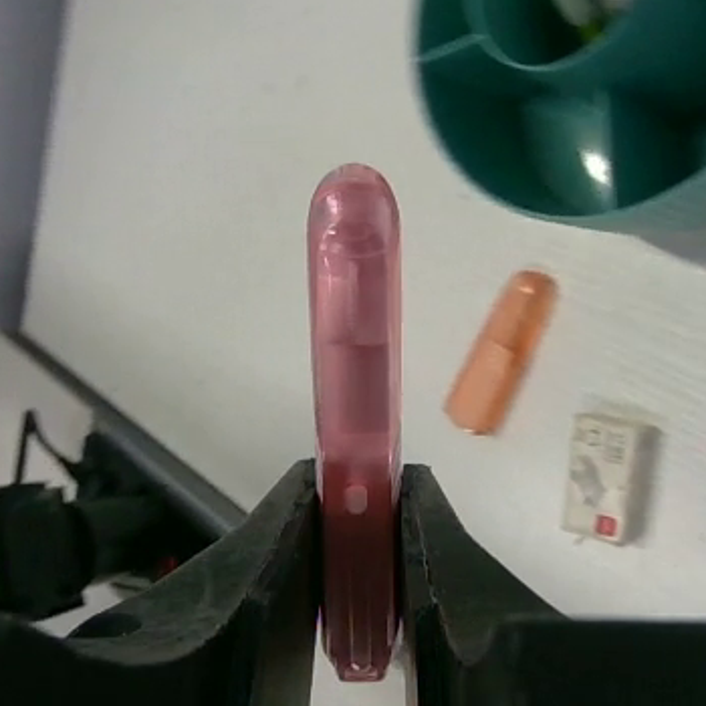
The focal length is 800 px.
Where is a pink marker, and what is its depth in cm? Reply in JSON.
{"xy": [356, 261], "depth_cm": 10.5}
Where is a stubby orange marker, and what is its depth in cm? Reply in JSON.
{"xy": [485, 388], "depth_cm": 38.8}
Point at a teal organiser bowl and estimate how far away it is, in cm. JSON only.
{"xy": [660, 126], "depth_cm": 28.5}
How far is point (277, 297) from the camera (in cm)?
49.8
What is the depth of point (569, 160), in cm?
34.4
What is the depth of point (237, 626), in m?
0.074
